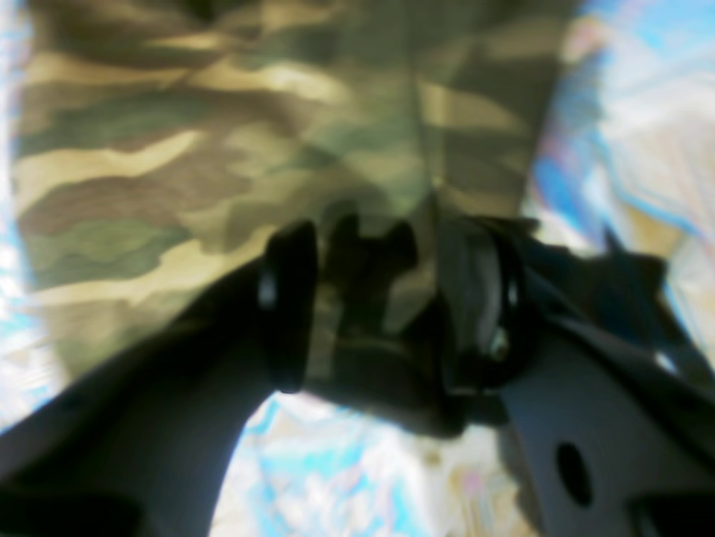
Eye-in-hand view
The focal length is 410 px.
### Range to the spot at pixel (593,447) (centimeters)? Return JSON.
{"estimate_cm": 6.4}

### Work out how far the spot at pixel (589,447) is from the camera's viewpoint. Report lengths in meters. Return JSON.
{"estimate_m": 0.064}

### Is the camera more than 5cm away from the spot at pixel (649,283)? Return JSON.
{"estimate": true}

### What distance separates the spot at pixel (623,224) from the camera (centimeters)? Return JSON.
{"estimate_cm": 11.1}

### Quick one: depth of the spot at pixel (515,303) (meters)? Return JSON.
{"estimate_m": 0.080}

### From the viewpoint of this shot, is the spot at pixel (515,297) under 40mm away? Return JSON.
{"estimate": false}

